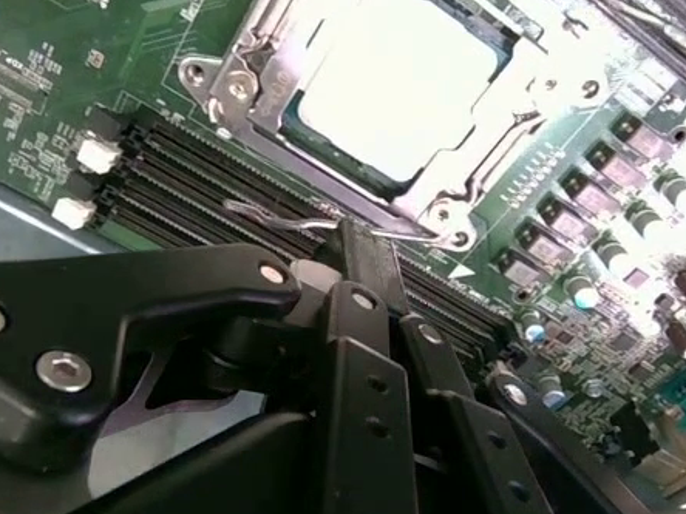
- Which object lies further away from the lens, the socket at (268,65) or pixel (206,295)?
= socket at (268,65)
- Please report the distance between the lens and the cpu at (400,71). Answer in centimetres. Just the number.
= 16.6
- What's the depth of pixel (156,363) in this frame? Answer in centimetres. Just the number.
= 9.8
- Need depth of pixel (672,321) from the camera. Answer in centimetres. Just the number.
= 21.6
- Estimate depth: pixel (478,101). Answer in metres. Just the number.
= 0.171
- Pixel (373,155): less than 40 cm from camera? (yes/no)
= yes
